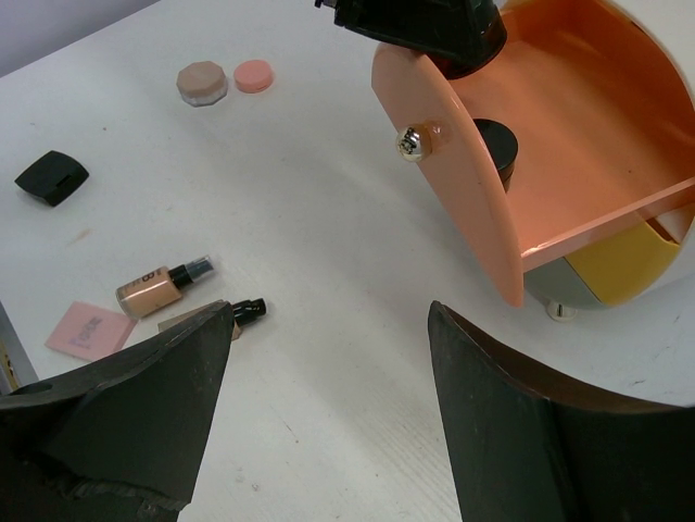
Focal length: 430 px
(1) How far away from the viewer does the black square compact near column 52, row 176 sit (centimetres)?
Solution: approx. 52.5 centimetres
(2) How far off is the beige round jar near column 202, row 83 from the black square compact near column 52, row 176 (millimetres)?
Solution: approx. 227 millimetres
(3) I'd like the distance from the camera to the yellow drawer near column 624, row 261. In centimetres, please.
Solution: approx. 27.2 centimetres
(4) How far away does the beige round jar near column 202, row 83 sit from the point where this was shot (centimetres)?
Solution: approx. 58.5 centimetres
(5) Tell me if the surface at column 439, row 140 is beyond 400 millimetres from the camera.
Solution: no
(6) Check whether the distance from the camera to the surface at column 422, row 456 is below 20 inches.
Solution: yes
